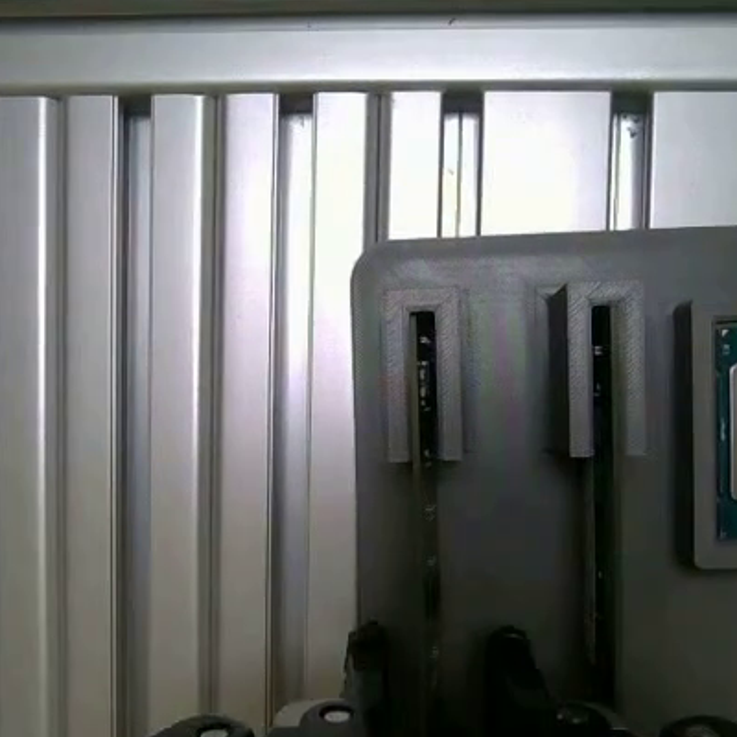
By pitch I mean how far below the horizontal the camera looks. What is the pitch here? 84 deg
